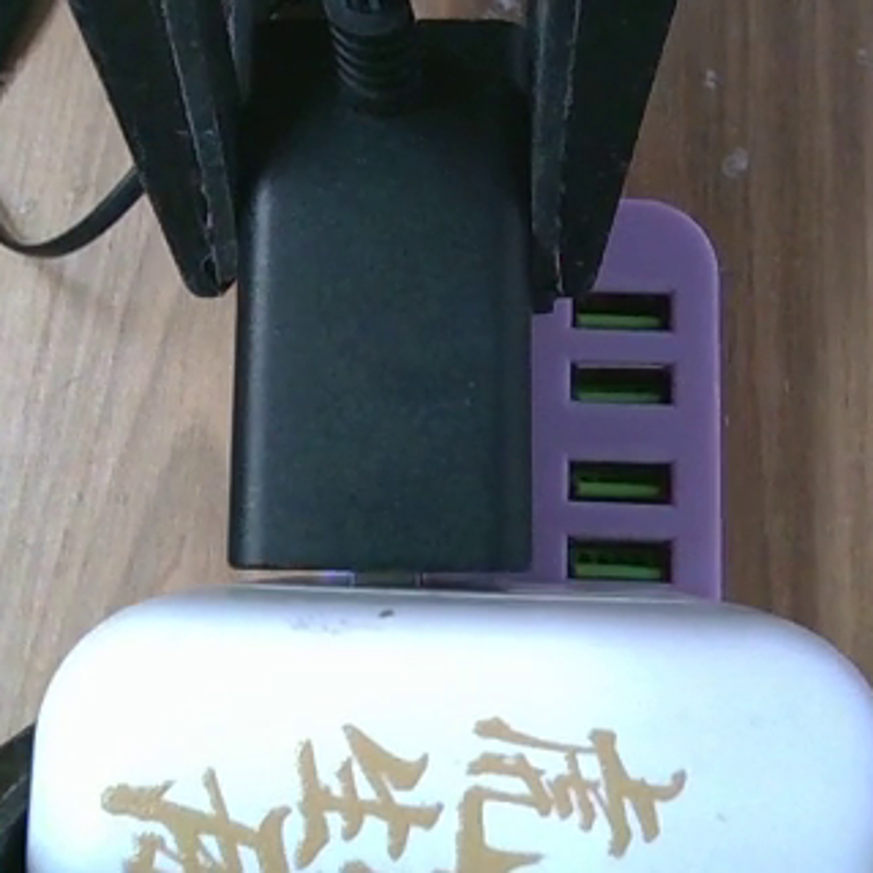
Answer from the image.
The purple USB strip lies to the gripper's right.
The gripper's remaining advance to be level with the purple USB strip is 6 cm.
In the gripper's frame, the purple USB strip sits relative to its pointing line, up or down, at 3 cm up.
